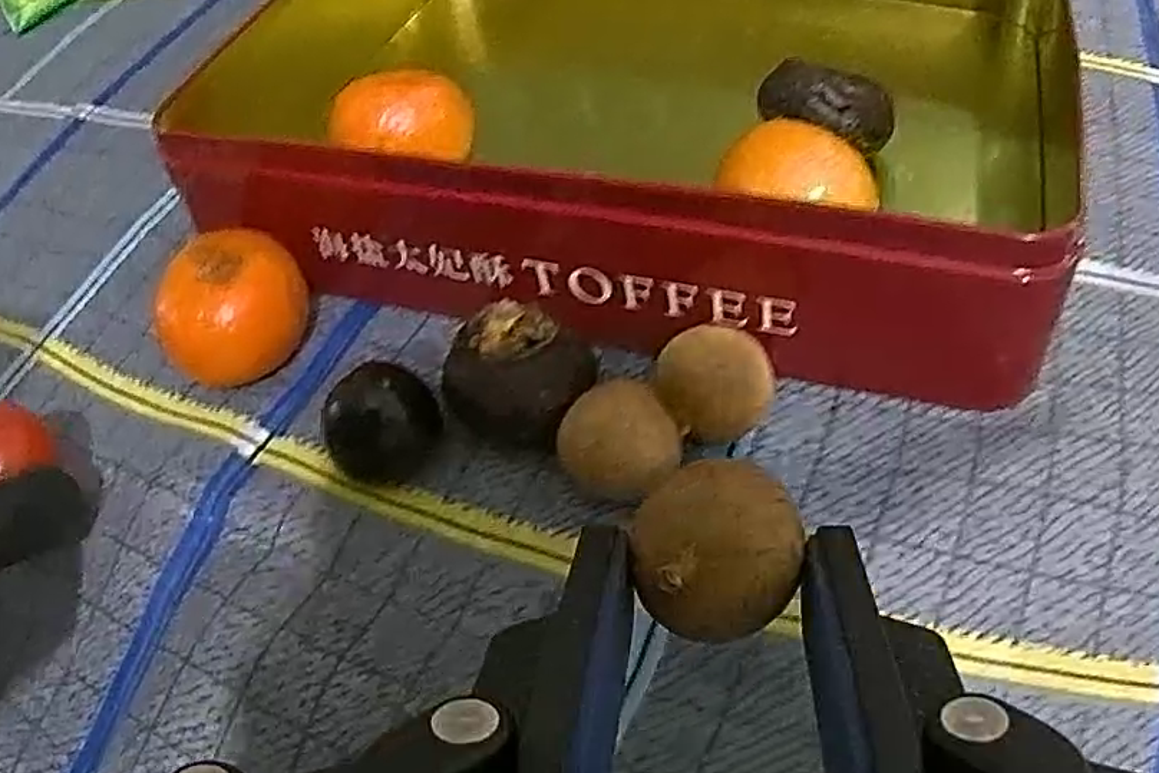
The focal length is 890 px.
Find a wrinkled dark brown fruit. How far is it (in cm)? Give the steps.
Location: (842, 102)
Edges: (765, 79), (894, 127)
Size in the image = sqrt((894 - 765)**2 + (127 - 79)**2) = 138 px
Real size ~ 3.7 cm
Distance from the camera = focal length * real size / size in the image = 890 * 3.7 / 138 = 23.9 cm
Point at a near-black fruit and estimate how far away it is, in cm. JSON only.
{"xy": [379, 419], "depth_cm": 17.3}
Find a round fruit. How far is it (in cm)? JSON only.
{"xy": [228, 309], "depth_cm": 18.7}
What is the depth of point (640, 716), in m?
0.15
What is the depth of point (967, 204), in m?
0.23
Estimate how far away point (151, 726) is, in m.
0.14
